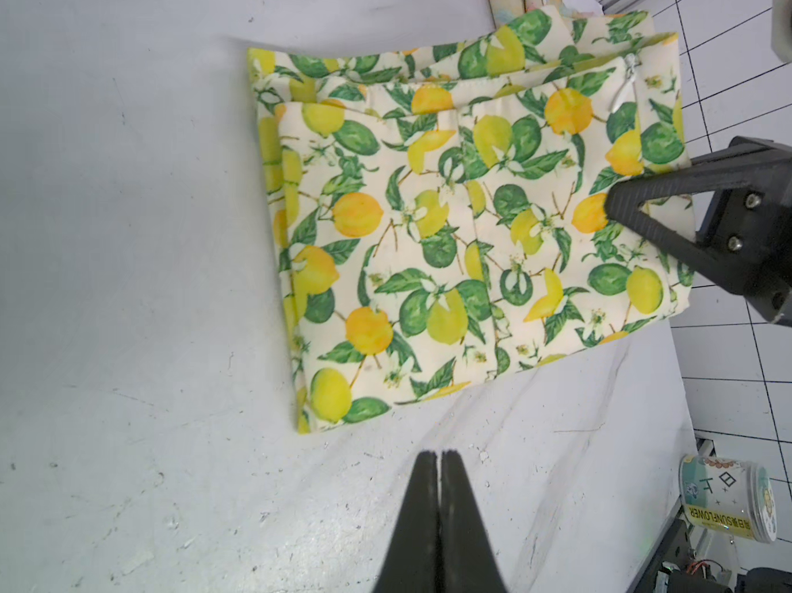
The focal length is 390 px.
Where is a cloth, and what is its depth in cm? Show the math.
Location: (444, 158)
Edge pixels: (461, 43), (506, 374)
Size in the image = sqrt((506 - 461)**2 + (374 - 43)**2) = 334 px
Physical size ~ 19.7 cm
Distance from the camera = focal length * physical size / size in the image = 390 * 19.7 / 334 = 23.0 cm
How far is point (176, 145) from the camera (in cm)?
18.3
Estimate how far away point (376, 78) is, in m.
0.247
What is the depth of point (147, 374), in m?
0.163
